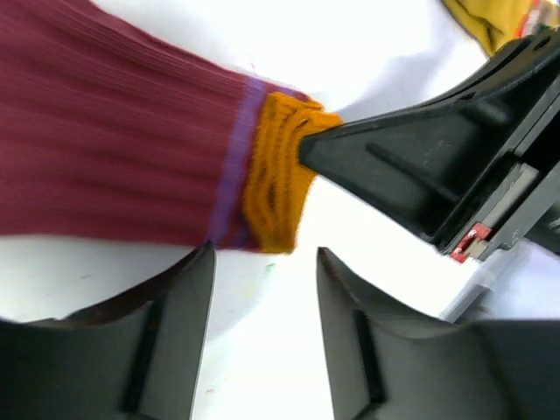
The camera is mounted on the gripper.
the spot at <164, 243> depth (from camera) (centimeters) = 15.0
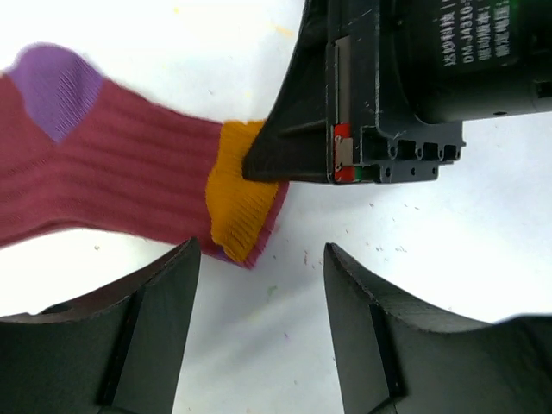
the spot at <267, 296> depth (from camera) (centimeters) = 21.1
